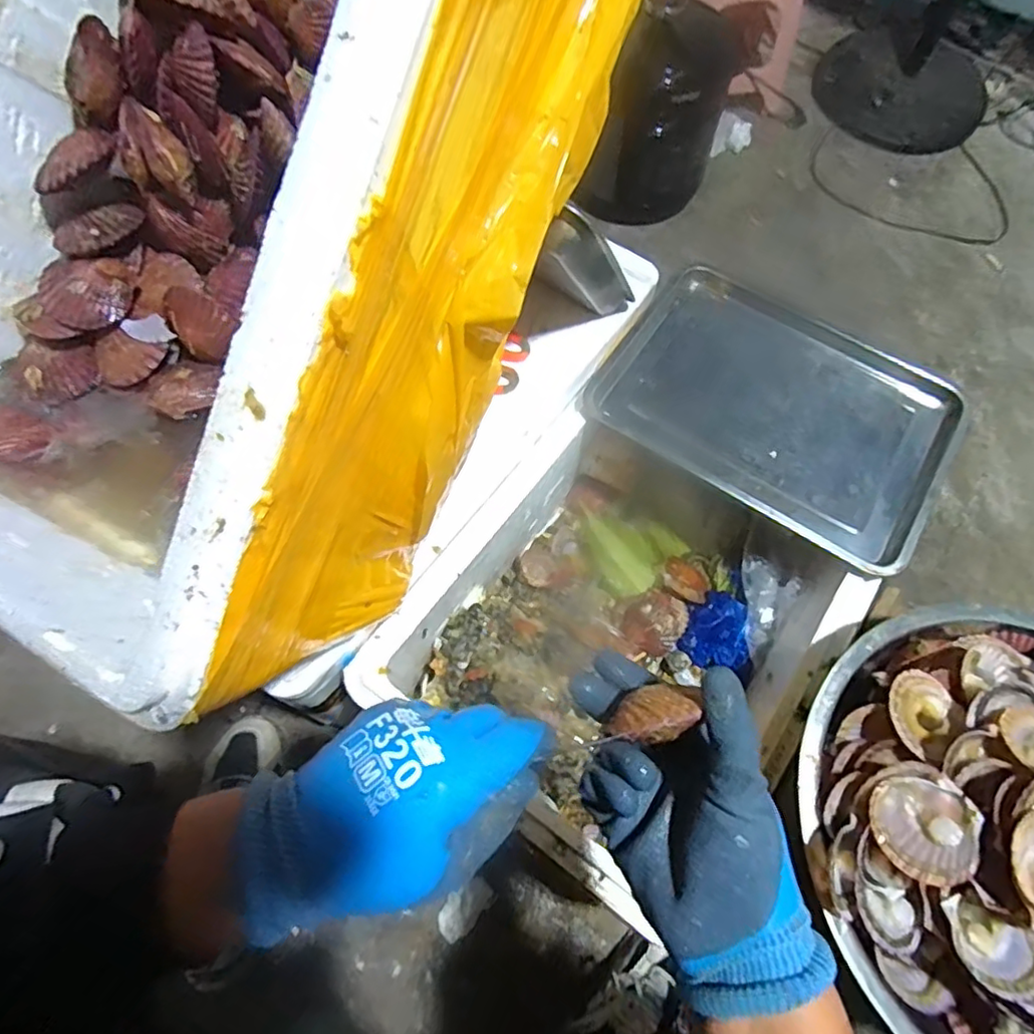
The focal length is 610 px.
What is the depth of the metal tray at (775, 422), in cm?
73.1
